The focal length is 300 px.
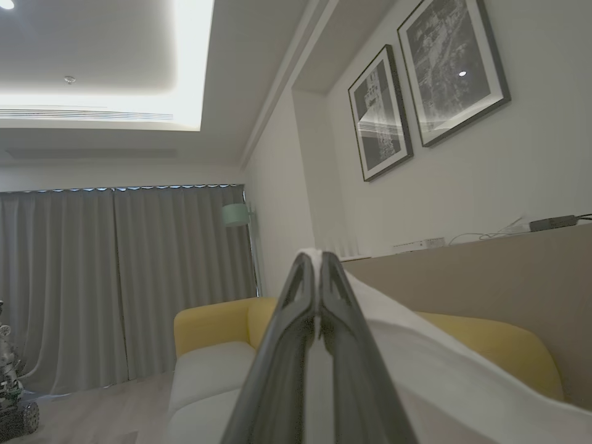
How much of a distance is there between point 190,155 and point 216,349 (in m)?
2.221

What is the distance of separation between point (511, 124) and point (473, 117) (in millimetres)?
141

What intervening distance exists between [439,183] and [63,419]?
308.7cm

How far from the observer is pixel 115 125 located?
8.888 ft

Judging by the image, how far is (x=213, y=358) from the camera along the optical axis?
2.050m

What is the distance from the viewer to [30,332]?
9.664 ft

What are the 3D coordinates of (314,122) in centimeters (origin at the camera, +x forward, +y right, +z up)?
(214.6, 13.3, 69.9)

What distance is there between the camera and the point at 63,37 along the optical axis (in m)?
1.906

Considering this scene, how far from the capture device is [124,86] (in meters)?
2.424

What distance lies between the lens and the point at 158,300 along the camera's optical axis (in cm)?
334.7

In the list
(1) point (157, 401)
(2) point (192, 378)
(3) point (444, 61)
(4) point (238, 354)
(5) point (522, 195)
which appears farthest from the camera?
(1) point (157, 401)

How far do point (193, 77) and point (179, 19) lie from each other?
0.545 meters

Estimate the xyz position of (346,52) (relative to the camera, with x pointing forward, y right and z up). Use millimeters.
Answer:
(1803, 304, 1008)

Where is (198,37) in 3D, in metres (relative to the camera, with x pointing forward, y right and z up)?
(1.978, -0.617, 1.173)

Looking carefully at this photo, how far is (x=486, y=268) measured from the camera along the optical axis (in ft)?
2.763

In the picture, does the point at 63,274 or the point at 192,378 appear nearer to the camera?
the point at 192,378

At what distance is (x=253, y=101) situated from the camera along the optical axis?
2661 millimetres

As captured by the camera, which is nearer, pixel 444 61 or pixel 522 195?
pixel 522 195

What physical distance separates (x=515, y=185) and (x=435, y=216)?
1.255 feet

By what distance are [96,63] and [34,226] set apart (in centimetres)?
199.3

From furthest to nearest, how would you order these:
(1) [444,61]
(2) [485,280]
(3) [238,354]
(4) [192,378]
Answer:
(3) [238,354] → (4) [192,378] → (1) [444,61] → (2) [485,280]

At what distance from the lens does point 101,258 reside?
10.742 feet
